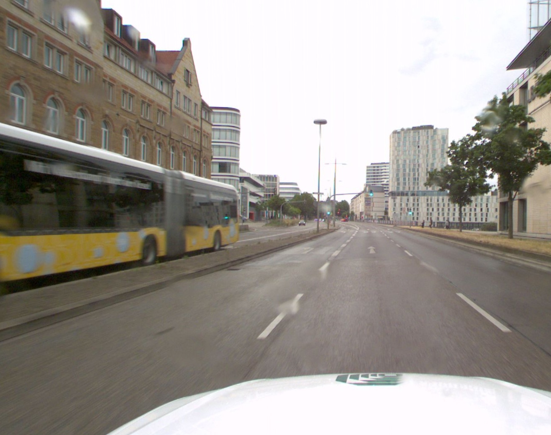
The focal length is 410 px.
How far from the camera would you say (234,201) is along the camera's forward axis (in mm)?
22390

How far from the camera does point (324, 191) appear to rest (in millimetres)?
44753

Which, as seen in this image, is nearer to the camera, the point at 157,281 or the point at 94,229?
the point at 157,281

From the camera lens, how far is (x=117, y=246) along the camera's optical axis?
12.4 metres

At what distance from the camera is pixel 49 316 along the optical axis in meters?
6.75

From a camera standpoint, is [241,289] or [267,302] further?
[241,289]

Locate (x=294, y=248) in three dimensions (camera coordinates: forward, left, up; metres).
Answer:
(23.23, -1.23, -1.72)

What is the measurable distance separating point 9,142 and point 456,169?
38.4 m

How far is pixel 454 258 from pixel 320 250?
7.35m

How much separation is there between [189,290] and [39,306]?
2.85m

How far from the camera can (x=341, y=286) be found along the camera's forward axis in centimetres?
957

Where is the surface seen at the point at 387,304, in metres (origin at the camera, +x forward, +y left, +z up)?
(7.11, -2.02, -1.56)

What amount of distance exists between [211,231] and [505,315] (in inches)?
578

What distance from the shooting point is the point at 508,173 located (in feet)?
80.1

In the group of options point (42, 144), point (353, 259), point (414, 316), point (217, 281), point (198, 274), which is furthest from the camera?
point (353, 259)

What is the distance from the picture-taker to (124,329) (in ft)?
20.9

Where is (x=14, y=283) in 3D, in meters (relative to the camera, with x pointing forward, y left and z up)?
(9.28, 4.90, -1.27)

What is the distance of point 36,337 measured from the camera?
6.17 m

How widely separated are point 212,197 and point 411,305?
13581 millimetres

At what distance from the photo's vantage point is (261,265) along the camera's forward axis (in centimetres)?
1479

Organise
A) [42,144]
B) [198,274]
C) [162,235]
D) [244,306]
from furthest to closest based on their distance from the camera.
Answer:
[162,235] > [198,274] > [42,144] > [244,306]

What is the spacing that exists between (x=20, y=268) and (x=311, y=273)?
6.52 meters

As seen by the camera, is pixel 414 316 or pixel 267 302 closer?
pixel 414 316
